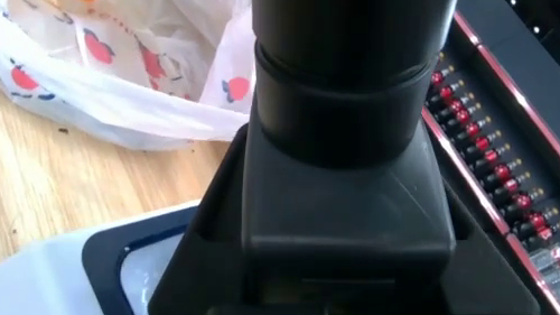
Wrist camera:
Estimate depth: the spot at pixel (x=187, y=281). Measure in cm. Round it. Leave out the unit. 7
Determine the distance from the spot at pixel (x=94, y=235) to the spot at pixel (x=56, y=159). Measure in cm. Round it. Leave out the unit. 11
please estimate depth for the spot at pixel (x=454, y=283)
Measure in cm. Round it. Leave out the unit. 7
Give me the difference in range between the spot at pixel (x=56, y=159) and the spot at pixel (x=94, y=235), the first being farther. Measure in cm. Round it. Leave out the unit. 8
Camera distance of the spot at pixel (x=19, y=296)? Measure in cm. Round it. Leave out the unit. 13
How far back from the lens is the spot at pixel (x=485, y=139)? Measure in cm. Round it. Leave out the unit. 177
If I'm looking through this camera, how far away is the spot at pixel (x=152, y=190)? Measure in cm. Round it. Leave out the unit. 29
